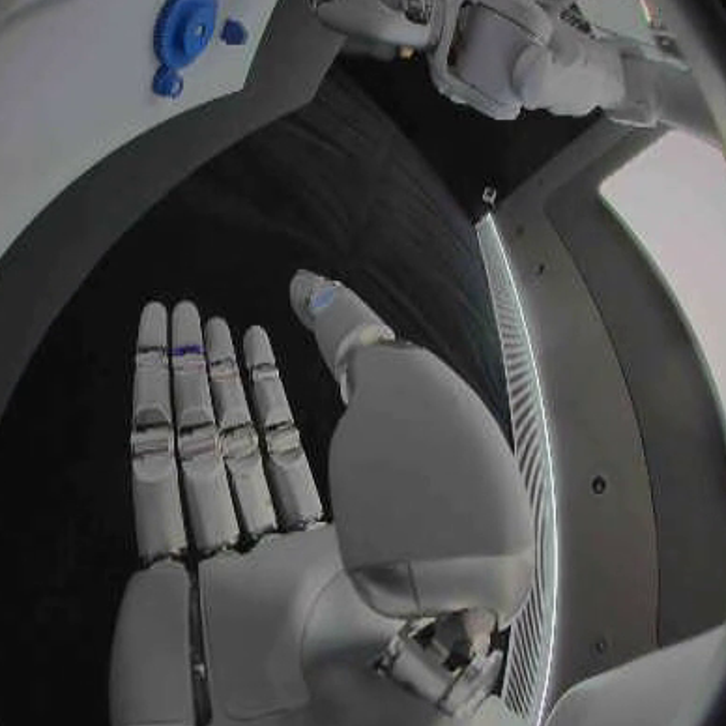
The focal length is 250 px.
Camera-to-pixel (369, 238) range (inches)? 41.5 inches
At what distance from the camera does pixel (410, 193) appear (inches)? 62.7 inches
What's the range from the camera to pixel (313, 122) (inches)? 46.2 inches
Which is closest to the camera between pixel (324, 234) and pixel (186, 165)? Pixel (186, 165)
